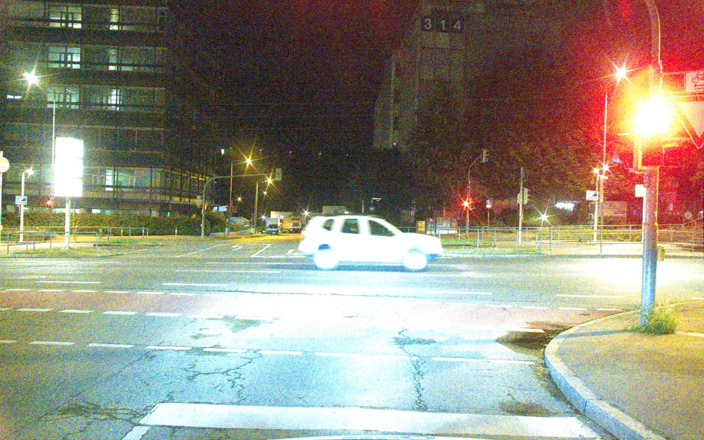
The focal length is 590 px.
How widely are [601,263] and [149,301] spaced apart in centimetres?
1536

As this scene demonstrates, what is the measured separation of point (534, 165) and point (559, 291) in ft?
133

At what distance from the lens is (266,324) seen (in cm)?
878

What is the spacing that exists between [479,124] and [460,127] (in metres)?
5.12

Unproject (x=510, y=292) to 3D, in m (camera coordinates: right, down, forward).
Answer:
(3.46, 1.65, 13.43)

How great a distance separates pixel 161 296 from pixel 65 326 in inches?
130

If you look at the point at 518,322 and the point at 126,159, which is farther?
the point at 126,159

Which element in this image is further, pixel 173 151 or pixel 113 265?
pixel 173 151

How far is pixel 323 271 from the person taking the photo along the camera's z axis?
1737 centimetres

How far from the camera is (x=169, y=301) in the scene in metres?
10.8

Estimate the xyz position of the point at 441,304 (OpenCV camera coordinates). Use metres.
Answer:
(1.58, 1.59, 11.19)

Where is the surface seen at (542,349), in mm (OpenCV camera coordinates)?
(2368, 1627, 7571)

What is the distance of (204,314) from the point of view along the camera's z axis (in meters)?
9.50

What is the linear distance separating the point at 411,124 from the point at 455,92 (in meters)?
5.67

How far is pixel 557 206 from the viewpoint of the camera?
62225mm

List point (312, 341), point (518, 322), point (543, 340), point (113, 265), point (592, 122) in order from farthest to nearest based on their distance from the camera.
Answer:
point (592, 122) > point (113, 265) > point (518, 322) > point (543, 340) > point (312, 341)

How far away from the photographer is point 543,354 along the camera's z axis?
735 centimetres

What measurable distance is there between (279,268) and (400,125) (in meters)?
58.2

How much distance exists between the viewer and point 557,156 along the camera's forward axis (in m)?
51.6

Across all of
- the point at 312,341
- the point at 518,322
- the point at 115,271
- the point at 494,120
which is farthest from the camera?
the point at 494,120

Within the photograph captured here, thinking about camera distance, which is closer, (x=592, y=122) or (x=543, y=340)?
(x=543, y=340)

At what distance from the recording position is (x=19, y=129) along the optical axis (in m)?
58.8

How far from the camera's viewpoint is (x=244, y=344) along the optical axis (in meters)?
7.30
